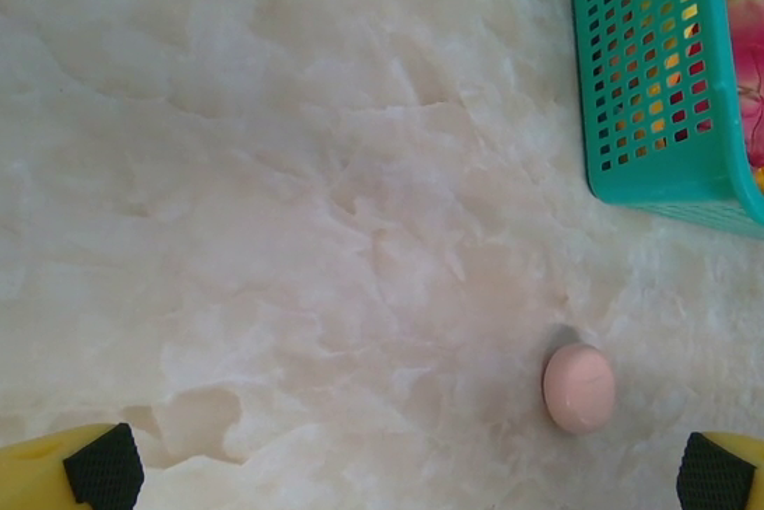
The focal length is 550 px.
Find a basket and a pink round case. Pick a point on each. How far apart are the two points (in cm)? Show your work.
Basket: at (638, 83), depth ~ 32.2 cm
Pink round case: at (579, 388), depth ~ 29.5 cm
Gap across the image ~ 17.8 cm
Depth gap = 32.2 - 29.5 = 2.7 cm
Total distance = sqrt(gap across the image**2 + depth gap**2) = sqrt(17.8**2 + 2.7**2) = 18.0 cm
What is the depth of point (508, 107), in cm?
32.2
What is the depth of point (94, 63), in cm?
18.9
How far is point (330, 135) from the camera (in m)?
0.244
